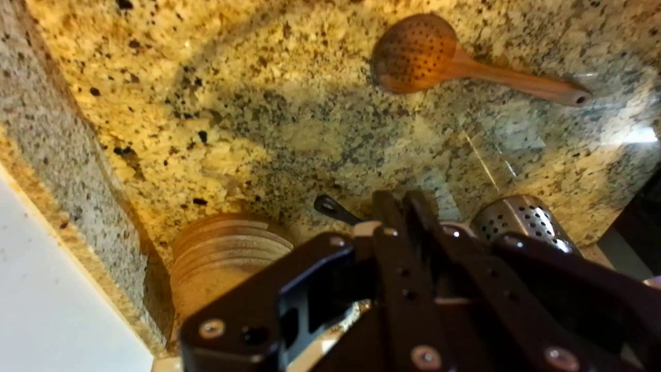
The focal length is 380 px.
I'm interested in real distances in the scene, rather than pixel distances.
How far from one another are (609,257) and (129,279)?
2.492 feet

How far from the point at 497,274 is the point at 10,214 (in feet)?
1.22

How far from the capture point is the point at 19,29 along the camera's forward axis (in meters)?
0.31

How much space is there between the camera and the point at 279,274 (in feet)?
0.34

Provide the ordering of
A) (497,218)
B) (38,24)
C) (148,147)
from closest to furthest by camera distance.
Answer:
(38,24) → (148,147) → (497,218)

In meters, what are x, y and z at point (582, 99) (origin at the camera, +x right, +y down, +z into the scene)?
(0.296, -0.103, 0.450)

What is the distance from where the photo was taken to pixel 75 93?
37.2 centimetres

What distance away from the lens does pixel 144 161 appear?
0.44m

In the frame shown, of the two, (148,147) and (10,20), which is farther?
(148,147)

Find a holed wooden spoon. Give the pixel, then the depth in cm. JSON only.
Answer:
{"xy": [465, 67], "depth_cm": 39.2}

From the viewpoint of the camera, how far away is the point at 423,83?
1.302 ft

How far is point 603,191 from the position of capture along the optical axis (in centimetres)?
58.5

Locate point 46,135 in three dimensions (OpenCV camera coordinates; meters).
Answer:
(-0.248, -0.045, 0.328)

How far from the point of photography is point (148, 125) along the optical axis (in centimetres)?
40.7

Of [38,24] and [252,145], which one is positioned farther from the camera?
[252,145]

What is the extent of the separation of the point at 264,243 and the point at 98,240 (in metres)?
0.18

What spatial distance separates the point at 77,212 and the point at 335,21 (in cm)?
30.5

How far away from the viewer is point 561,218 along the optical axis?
625 mm
